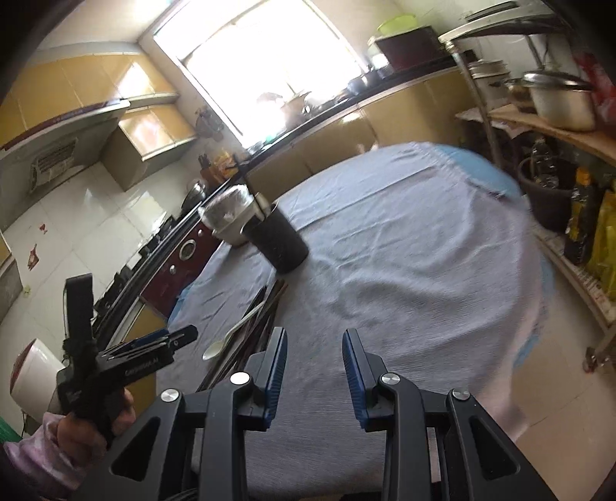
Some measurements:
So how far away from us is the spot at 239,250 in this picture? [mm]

673 millimetres.

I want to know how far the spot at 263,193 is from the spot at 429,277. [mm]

1295 millimetres.

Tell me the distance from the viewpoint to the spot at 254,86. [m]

1.415 metres.

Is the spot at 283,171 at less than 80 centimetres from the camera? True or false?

False.

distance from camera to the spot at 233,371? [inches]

11.6 inches.

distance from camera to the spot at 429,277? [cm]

22.8 centimetres.

